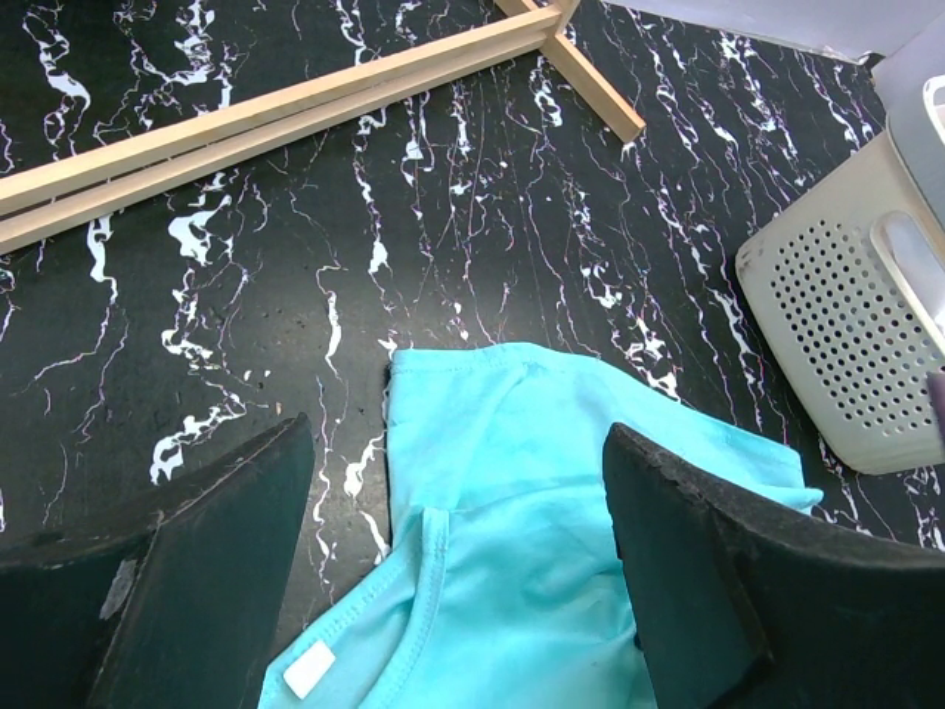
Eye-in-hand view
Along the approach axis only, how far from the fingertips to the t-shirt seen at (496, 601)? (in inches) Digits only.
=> 0.9
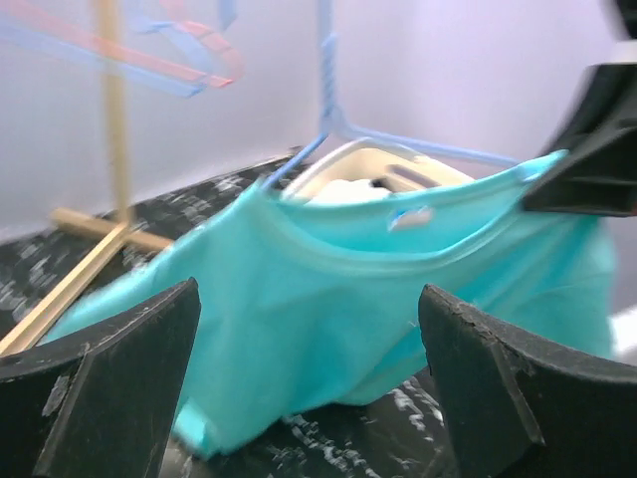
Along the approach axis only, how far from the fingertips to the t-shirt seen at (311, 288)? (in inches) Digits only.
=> 2.9
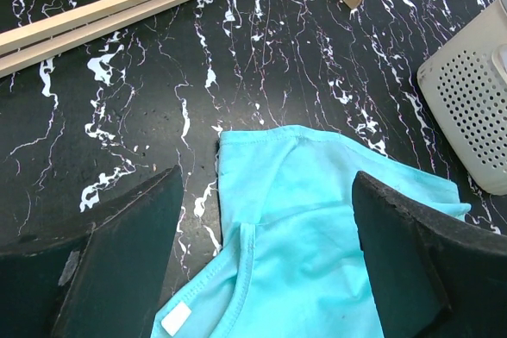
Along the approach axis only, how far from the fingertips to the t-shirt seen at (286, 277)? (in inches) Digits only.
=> 0.9
